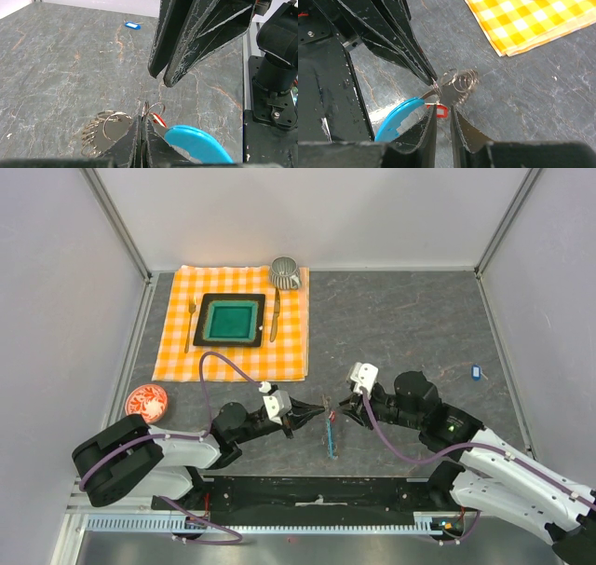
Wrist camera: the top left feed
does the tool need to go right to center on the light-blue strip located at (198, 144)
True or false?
true
